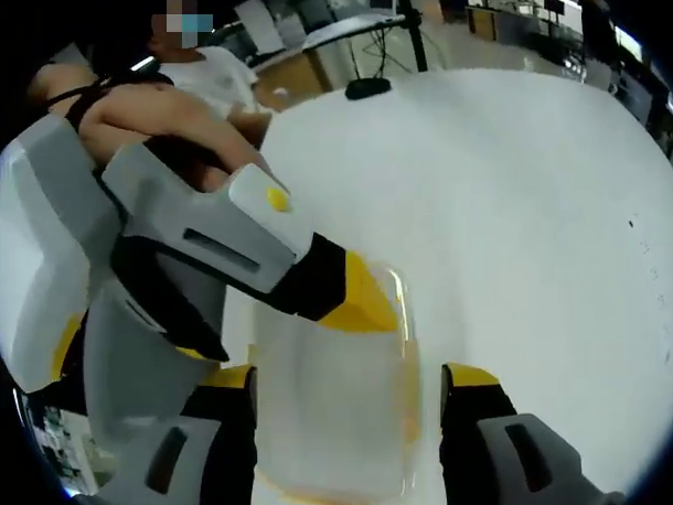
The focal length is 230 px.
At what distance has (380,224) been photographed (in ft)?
0.835

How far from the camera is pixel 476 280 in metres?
0.190

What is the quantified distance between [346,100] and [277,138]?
0.556 feet

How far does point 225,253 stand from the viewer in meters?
0.067

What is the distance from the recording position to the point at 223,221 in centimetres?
5.8

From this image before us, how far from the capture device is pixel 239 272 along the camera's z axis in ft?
0.231

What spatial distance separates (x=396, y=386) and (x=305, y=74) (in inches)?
75.21

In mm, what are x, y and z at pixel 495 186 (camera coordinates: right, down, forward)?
(188, -80, 224)

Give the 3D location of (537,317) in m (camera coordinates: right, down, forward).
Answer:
(0.184, 0.059, 0.149)

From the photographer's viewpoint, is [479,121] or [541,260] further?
[479,121]

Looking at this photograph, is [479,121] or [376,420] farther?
[479,121]

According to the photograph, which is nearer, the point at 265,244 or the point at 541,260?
the point at 265,244

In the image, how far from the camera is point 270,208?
0.065 meters

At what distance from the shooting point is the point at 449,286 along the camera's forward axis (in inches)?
7.77

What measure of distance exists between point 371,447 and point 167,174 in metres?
0.231

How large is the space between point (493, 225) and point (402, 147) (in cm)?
17.2

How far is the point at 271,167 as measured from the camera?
1.275 feet

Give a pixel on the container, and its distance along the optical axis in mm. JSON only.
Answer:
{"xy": [333, 427], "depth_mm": 171}
